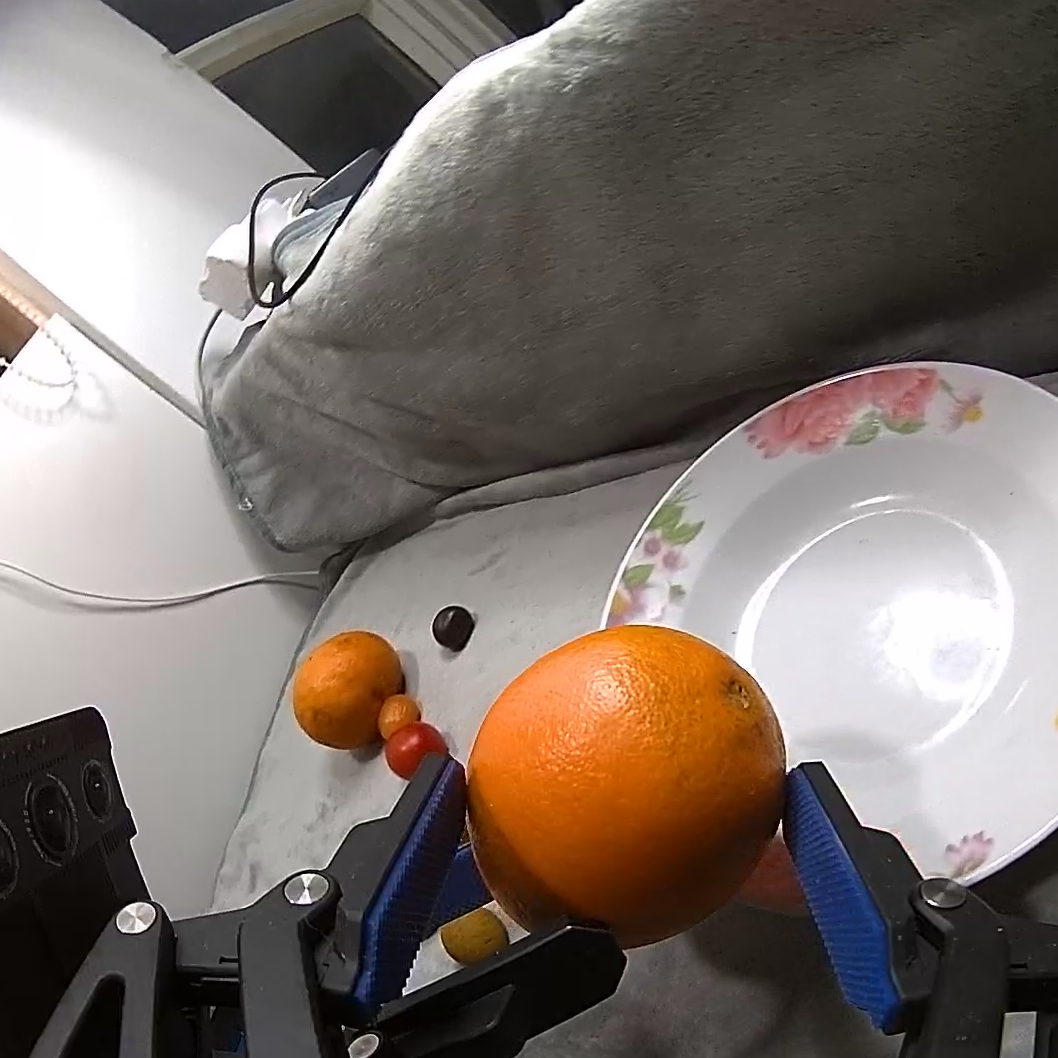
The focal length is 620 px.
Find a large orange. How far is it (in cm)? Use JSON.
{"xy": [627, 772], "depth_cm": 9.7}
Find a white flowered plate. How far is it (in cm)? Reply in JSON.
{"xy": [927, 555], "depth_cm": 17.7}
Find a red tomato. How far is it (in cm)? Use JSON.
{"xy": [405, 740], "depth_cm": 28.3}
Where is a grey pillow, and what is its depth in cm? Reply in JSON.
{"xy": [694, 198], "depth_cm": 16.9}
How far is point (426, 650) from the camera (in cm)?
35.6
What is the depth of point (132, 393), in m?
0.386
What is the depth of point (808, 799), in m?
0.103
